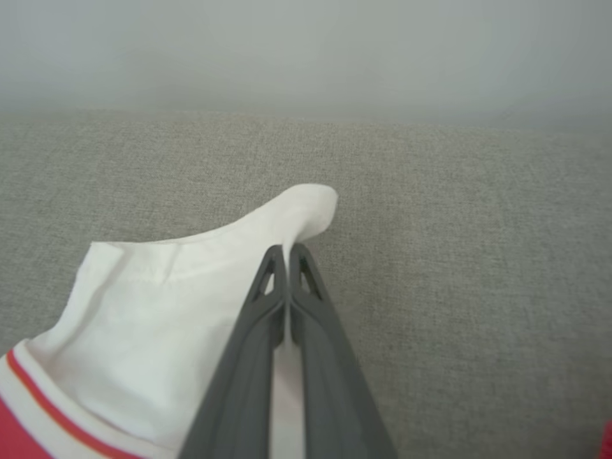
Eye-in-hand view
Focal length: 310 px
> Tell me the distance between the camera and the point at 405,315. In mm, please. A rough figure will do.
127
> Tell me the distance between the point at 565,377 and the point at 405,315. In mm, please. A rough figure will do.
59
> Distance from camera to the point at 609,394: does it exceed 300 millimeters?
no
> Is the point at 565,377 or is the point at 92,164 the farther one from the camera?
point at 92,164
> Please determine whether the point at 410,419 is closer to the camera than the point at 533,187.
yes
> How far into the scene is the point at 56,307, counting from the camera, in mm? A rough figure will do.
119
